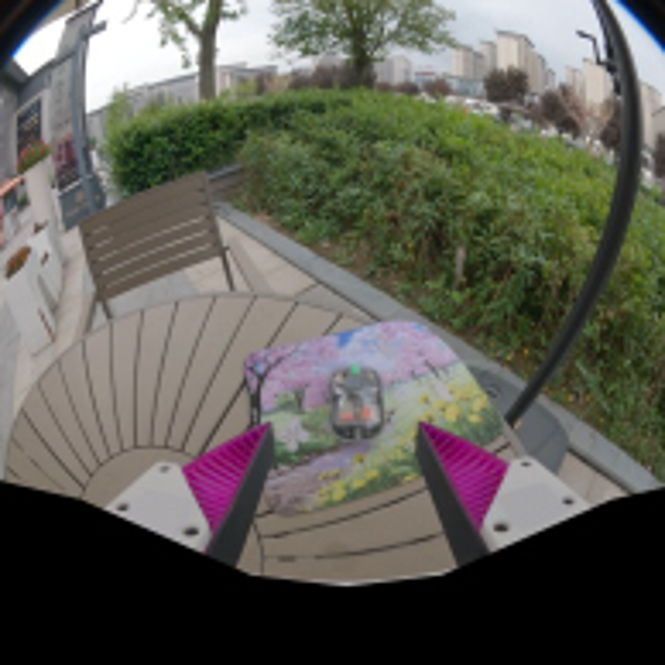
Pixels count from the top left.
is the spot at 197,423 more distant from the lens than the spot at 183,330
No.
Estimate the real-world distance between the spot at 183,330 and the spot at 197,423.
Looks like 17.3 cm.
how far away is the spot at 135,248 from the camera in this shot
78.5 cm from the camera.
